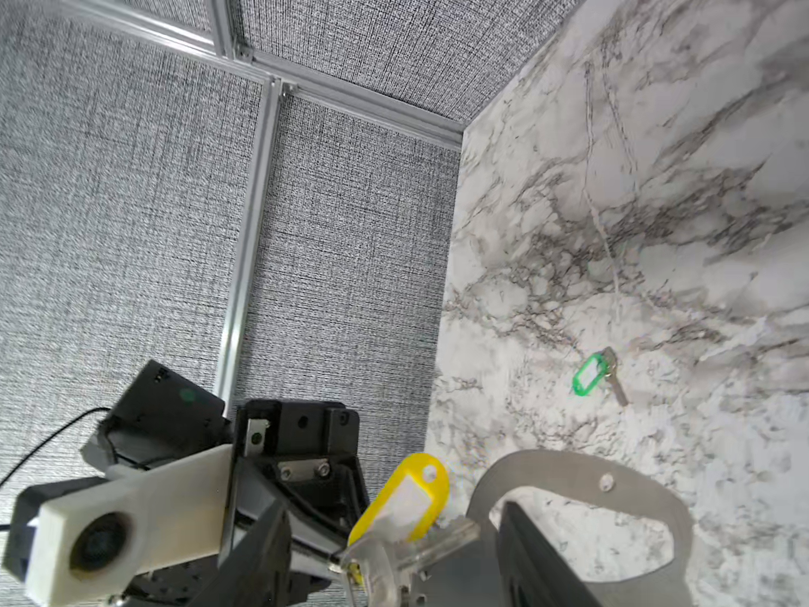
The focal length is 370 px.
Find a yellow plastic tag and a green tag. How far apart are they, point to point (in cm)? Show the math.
Yellow plastic tag: pixel (401, 514), depth ≈ 13.4 cm
Green tag: pixel (590, 375), depth ≈ 36.4 cm
Gap in the image plane ≈ 19.3 cm
Depth gap = 36.4 - 13.4 = 23.0 cm
Distance = √(gap in the image plane² + depth gap²) = √(19.3² + 23.0²) = 30.0 cm
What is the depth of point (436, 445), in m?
0.672
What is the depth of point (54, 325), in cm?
60.9
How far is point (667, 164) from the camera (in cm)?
32.1
